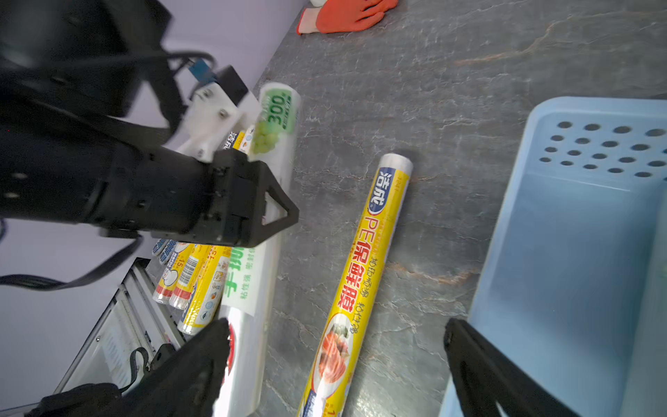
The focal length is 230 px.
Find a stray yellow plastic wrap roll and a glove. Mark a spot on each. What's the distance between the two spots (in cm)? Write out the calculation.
Stray yellow plastic wrap roll: at (334, 364), depth ≈ 21.7 cm
Glove: at (341, 15), depth ≈ 44.9 cm
Gap across the image ≈ 47.7 cm
Depth gap = 44.9 − 21.7 = 23.2 cm
Total distance = √(gap across the image² + depth gap²) = √(47.7² + 23.2²) = 53.0 cm
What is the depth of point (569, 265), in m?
0.196
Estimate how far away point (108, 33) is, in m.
0.095
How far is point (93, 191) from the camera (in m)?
0.115
